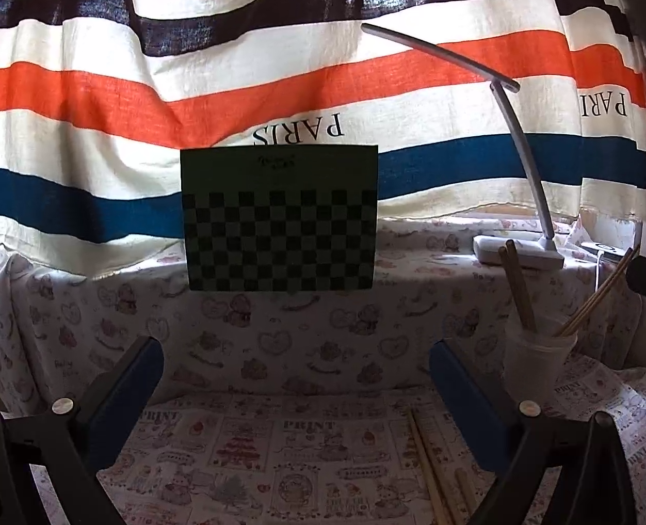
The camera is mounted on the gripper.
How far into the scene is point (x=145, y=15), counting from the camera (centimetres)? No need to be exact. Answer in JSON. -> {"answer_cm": 26}
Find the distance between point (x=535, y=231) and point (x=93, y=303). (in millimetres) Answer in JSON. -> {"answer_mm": 668}
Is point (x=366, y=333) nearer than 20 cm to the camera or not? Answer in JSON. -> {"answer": false}
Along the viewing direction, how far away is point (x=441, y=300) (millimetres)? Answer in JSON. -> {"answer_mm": 334}
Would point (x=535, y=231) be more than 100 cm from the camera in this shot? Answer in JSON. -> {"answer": false}
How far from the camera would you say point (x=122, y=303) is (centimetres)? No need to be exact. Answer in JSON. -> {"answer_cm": 30}
